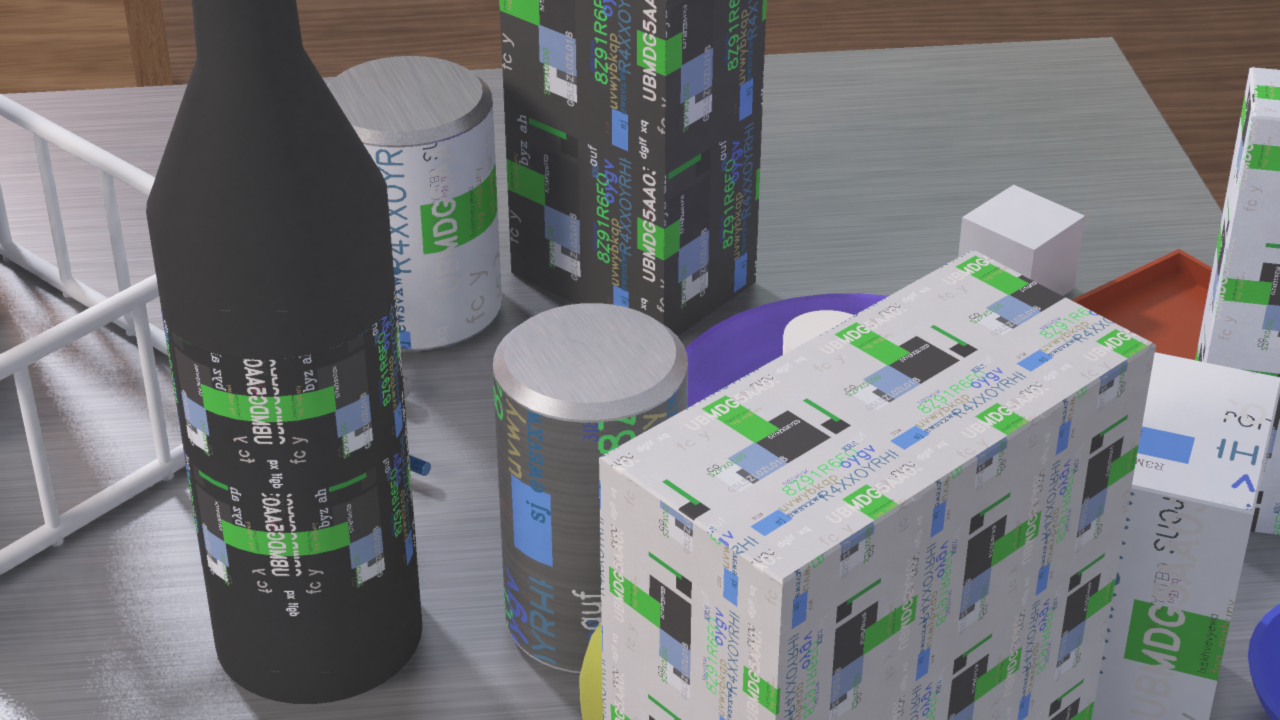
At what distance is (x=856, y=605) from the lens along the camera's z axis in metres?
0.529

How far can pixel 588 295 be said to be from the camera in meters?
0.949

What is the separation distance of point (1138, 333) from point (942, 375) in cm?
39.3

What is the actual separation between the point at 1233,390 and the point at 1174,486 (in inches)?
2.25

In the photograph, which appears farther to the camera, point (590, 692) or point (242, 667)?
point (242, 667)

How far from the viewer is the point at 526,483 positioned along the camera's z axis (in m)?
0.720

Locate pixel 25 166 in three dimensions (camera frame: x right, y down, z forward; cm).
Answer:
(-30.5, -9.6, 105.8)

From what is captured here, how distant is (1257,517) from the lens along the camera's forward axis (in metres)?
0.825

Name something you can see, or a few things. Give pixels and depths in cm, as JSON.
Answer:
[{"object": "cube", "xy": [1027, 237], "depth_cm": 93.2}]

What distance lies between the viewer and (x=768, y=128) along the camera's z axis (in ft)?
3.571

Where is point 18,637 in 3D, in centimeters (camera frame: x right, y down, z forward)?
(-22.8, 10.2, 78.2)

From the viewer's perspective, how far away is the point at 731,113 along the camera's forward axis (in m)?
0.902

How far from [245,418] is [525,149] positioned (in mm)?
284

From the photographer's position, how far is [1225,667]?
2.524 ft

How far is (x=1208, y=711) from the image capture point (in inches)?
27.10

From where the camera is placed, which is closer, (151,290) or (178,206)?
(178,206)

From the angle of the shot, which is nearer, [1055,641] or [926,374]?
[926,374]

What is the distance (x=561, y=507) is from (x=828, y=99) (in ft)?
1.492
